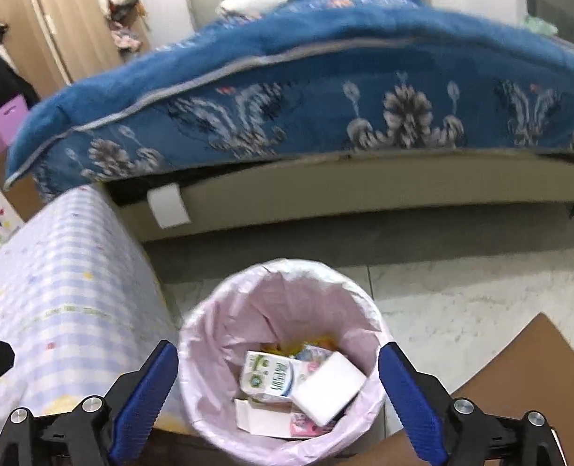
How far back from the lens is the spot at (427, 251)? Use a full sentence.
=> The z-distance from the camera to the spot at (427, 251) is 72.2 centimeters.
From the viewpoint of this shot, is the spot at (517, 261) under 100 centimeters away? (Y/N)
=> Y.
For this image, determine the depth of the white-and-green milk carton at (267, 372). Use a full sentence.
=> From the lens, the white-and-green milk carton at (267, 372) is about 40.7 centimeters away.
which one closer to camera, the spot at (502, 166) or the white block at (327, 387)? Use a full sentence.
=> Between the spot at (502, 166) and the white block at (327, 387), the lens is nearest to the white block at (327, 387).
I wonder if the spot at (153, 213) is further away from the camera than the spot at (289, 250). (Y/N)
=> N.
